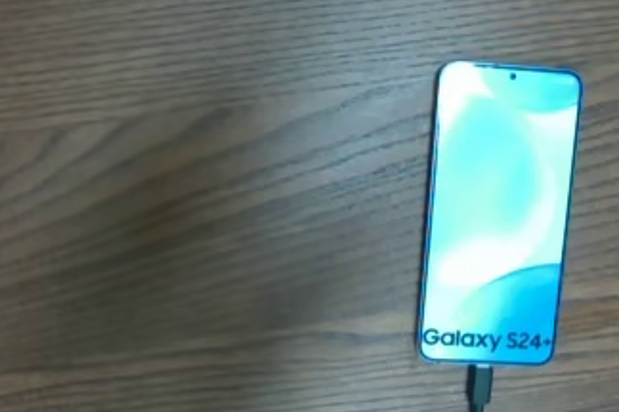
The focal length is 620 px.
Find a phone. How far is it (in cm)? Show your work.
Location: (505, 145)
Edges: (487, 363), (511, 65)
Apparent size = √((511 - 487)² + (363 - 65)²) = 299 px
True size ≈ 15.8 cm
Depth = focal length × true size / apparent size = 620 × 15.8 / 299 = 32.8 cm
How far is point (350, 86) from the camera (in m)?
0.321
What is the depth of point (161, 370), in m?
0.333
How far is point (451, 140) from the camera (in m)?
0.320
